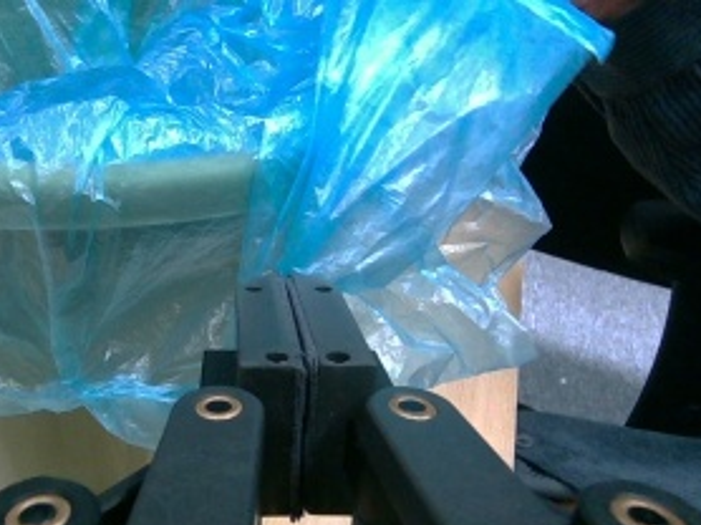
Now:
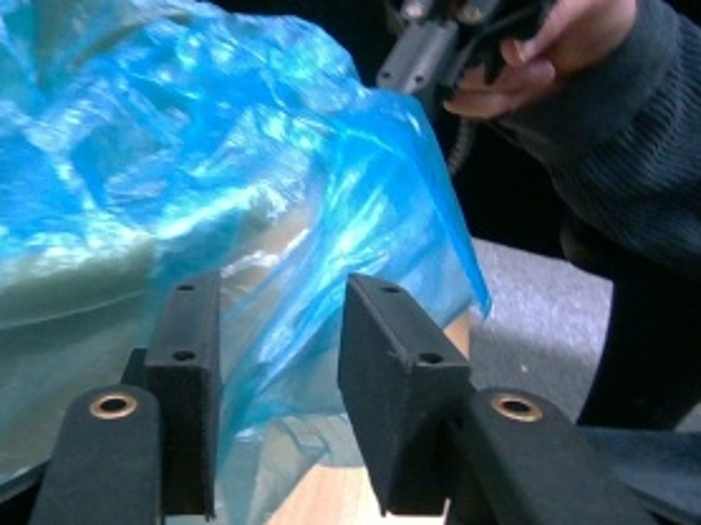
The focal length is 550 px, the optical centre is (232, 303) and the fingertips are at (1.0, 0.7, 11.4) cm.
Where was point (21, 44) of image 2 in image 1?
[119, 13]
